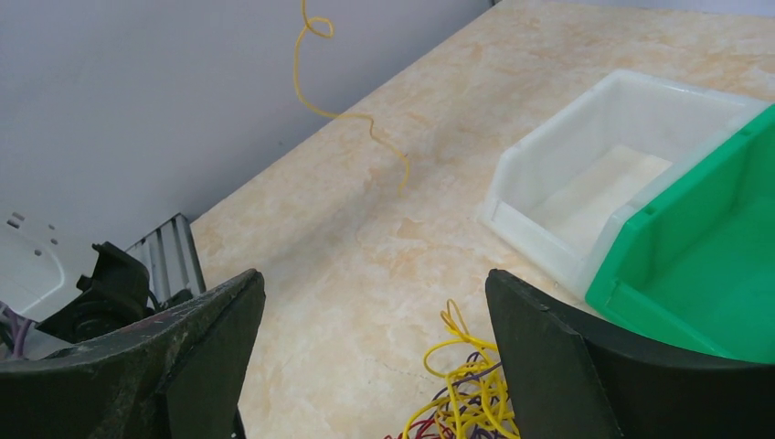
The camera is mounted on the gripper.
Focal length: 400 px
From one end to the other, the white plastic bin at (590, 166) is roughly 18.4 cm.
